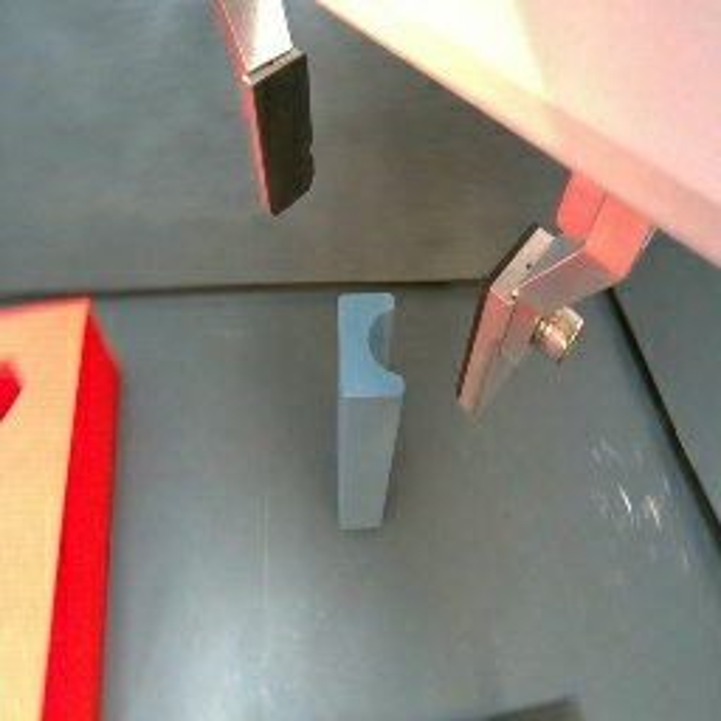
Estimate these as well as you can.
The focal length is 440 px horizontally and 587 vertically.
Measured from the camera, the point at column 497, row 480 is 256 mm away.
Measured from the camera, the point at column 97, row 539 is 216 mm away.
Measured from the camera, the point at column 404, row 556 is 235 mm away.
Measured from the camera, the point at column 142, row 74 is 279 mm away.
Measured from the camera, the point at column 198, row 623 is 215 mm away.
